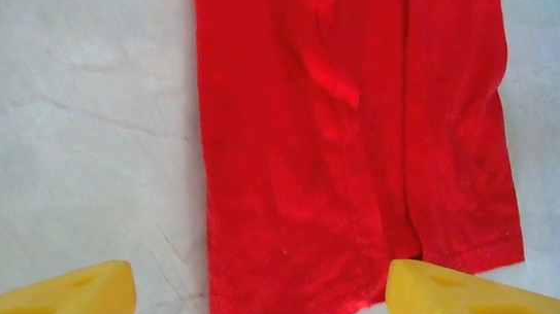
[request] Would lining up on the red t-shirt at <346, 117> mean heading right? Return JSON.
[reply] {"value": true}
